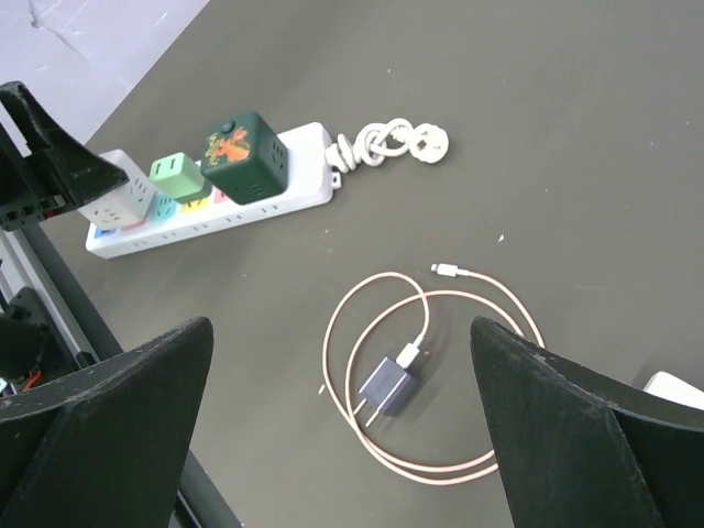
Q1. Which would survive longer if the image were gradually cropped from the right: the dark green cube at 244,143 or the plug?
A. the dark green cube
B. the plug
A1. A

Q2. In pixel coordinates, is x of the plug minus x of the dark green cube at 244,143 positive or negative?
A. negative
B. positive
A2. B

